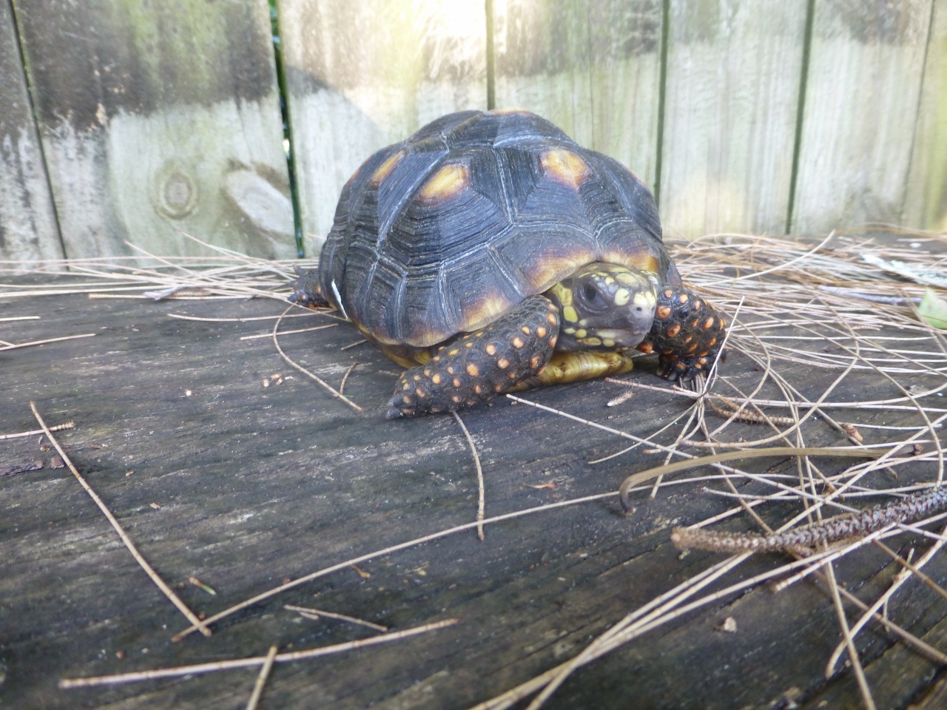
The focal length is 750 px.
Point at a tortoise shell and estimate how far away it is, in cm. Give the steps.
Pixel: (479, 225)
Opposite edges: (322, 261), (646, 188)
Apparent span = √((646 - 322)² + (261 - 188)²) = 332 px
Real span ≈ 16.4 cm
Distance from the camera = focal length · real span / apparent span = 750 · 16.4 / 332 = 37.0 cm
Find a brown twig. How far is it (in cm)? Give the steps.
Pixel: (249, 662)
Opposite edges: (61, 687), (459, 622)
Apparent span = √((459 - 61)² + (687 - 622)²) = 403 px
Real span ≈ 11.0 cm
Distance from the camera = focal length · real span / apparent span = 750 · 11.0 / 403 = 20.5 cm
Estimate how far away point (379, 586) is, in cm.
23.1
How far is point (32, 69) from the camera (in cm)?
50.5
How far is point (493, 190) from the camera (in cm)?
36.3
